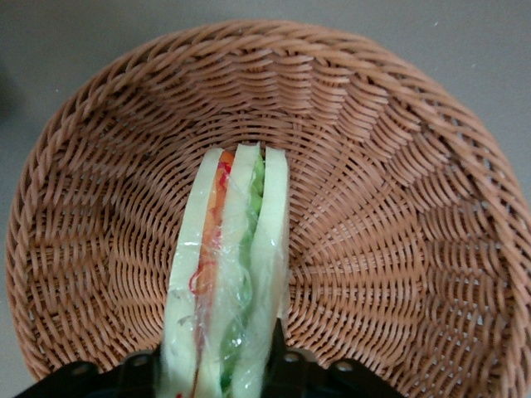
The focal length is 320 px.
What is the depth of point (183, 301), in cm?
12.5
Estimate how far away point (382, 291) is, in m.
0.212
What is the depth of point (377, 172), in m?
0.194
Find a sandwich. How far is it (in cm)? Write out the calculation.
Position in the image: (227, 283)
Edges: (172, 265), (286, 282)
Span in pixels = sqrt((286 - 172)^2 + (282 - 265)^2) = 115 px
Actual span ≈ 4.8 cm
Distance = focal length * actual span / span in pixels = 320 * 4.8 / 115 = 13.4 cm
